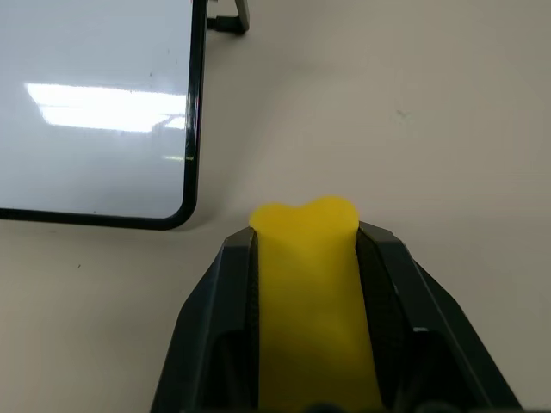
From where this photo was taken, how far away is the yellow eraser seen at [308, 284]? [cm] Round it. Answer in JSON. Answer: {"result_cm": 9}
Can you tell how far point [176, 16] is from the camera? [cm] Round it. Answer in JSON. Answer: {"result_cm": 13}
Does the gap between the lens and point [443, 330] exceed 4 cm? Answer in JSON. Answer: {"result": true}
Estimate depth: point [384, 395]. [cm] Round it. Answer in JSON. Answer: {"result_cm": 7}
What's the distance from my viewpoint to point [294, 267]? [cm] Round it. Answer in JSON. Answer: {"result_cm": 9}
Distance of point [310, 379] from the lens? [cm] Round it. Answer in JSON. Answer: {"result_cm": 8}
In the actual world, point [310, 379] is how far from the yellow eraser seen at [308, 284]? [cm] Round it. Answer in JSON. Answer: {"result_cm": 2}
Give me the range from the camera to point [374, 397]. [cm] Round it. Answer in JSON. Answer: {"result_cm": 7}
